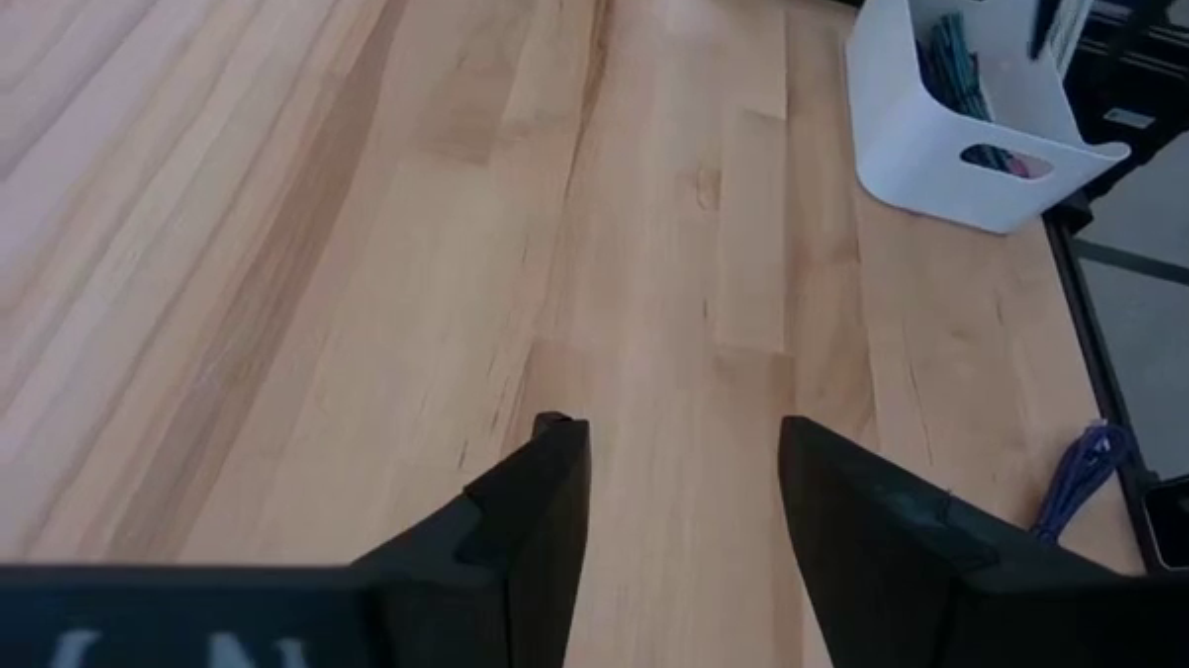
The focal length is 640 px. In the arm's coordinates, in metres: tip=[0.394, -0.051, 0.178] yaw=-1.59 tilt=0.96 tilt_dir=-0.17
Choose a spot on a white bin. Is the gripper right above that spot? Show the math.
White bin: pixel (913, 135)
Spot straight below the gripper: (565, 636)
Gap right in the picture ~ 0.185 m
Gap up in the picture ~ 0.277 m
Picture right, in the arm's axes = (cos(yaw), sin(yaw)) = (cos(-1.59), sin(-1.59)) = (-0.019, -1.000)
Picture up, in the arm's axes = (-sin(yaw), cos(yaw)) = (1.000, -0.019)
Move = gap right * picture right + gap up * picture up = 0.185 * (-0.019, -1.000) + 0.277 * (1.000, -0.019) = (0.273, -0.190) m
Goal = tip + move = (0.394, -0.051) + (0.273, -0.190) = (0.667, -0.241) m
Length of the move = sqrt(0.273**2 + (-0.190)**2) = 0.333 m
Lined up (within 0.02 m)? 0.333 >= 0.02, so no
